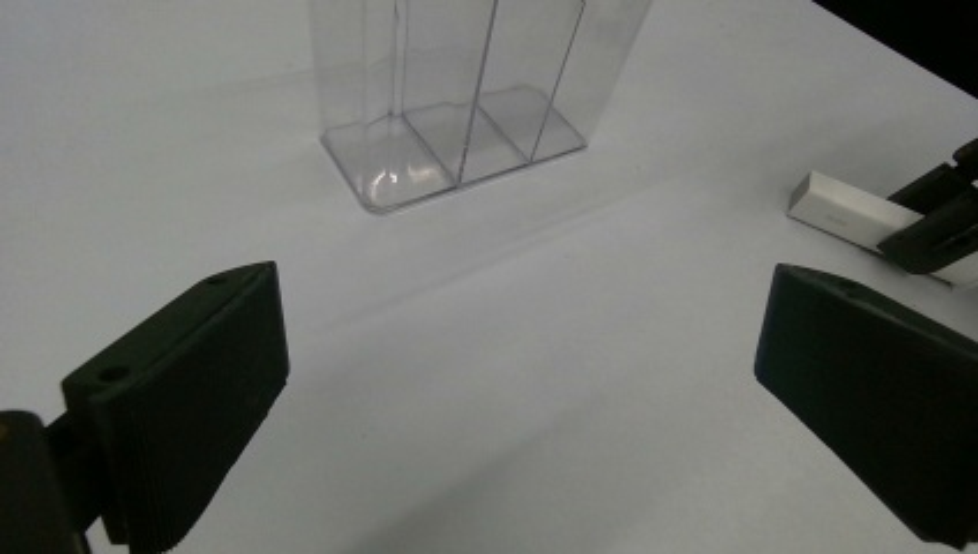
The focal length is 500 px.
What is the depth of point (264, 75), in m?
0.25
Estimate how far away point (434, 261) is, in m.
0.20
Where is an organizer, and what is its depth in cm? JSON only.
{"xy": [467, 84], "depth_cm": 18.3}
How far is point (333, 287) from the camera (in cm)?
18.6
